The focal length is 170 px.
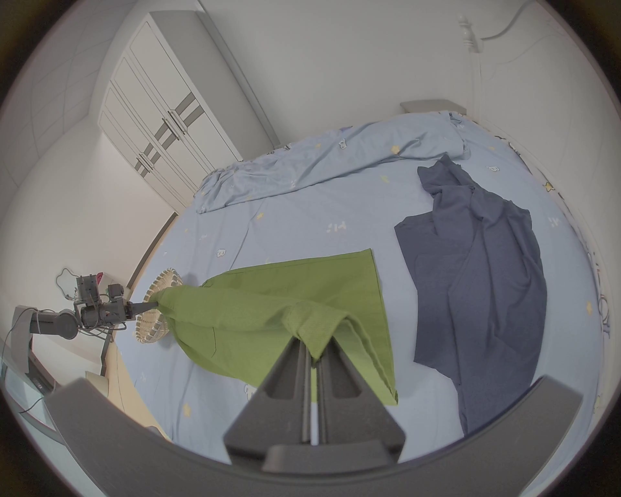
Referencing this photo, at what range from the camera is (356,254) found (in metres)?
0.348

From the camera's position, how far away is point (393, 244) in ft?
1.086

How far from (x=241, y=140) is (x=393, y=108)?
1.221 metres

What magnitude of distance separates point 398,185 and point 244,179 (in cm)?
68.2

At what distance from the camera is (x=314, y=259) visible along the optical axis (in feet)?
1.249

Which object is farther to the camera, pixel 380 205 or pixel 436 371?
pixel 380 205

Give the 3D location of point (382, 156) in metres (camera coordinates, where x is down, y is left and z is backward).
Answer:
(-0.310, -0.240, -0.496)

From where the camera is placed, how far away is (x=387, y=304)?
0.878 feet

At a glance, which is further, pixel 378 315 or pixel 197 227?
pixel 197 227

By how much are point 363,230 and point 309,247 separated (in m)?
0.136

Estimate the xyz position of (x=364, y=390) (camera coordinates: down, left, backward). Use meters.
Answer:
(0.050, -0.019, -0.047)

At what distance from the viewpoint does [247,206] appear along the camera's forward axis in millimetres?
680

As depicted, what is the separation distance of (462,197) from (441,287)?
220 millimetres

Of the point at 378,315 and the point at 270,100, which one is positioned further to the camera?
the point at 270,100

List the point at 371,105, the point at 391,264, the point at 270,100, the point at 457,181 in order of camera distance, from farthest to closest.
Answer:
the point at 270,100 → the point at 371,105 → the point at 457,181 → the point at 391,264

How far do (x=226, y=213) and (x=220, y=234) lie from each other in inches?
5.67

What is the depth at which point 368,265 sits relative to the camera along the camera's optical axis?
1.049ft

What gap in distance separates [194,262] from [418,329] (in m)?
0.732

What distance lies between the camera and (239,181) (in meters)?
0.775

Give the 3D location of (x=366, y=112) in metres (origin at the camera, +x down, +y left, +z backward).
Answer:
(-1.092, -0.447, -1.076)

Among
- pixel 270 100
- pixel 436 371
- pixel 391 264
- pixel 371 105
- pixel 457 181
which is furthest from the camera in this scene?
pixel 270 100

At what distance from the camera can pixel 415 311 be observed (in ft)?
0.795

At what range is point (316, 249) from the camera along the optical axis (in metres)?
0.399
